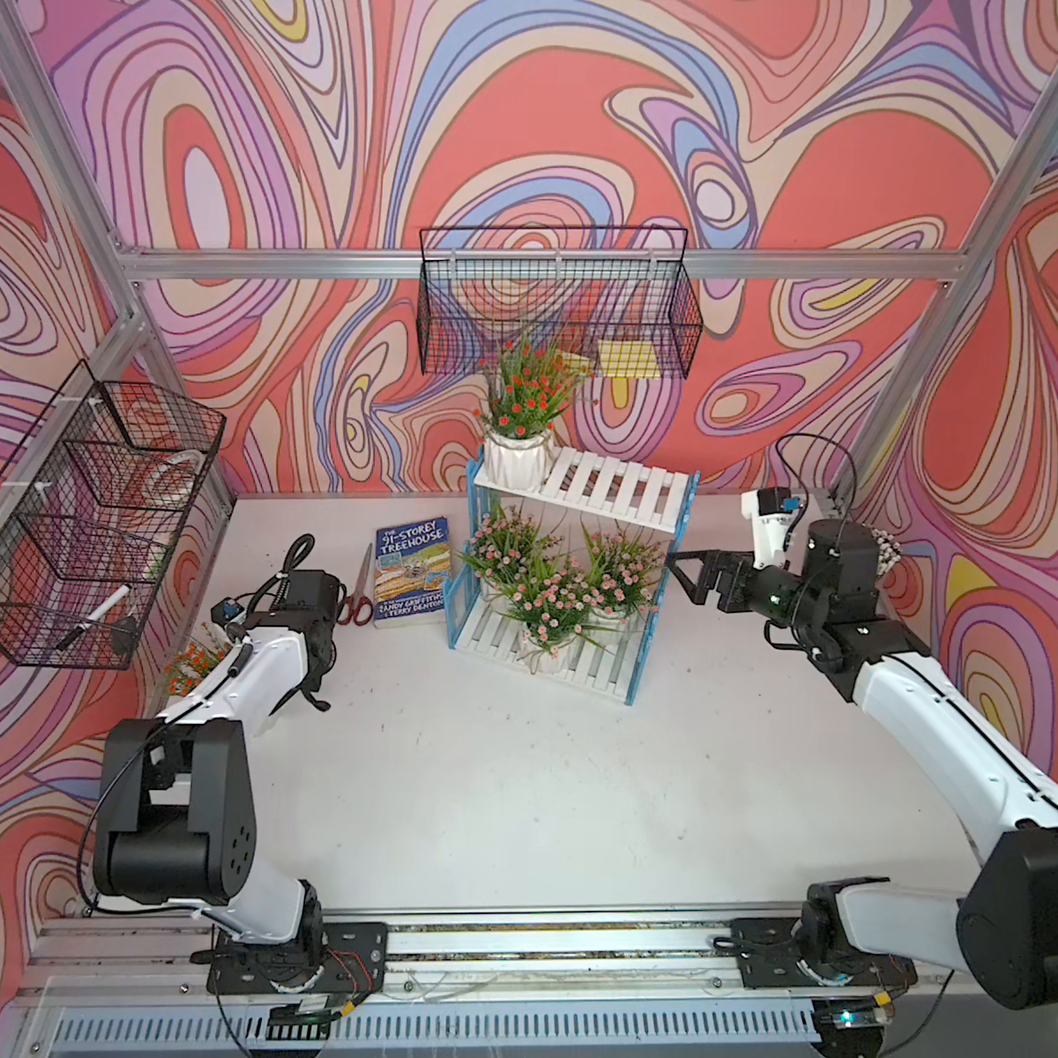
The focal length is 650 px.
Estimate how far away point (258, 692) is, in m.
0.56
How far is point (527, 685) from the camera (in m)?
0.97
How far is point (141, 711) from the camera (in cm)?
98.6
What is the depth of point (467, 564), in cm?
93.9
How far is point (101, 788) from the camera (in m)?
0.45
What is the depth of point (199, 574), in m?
1.16
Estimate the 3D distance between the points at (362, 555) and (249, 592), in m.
0.33
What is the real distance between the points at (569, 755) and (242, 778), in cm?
53.1
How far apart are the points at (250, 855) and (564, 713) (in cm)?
53.7
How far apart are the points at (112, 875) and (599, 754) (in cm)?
61.6
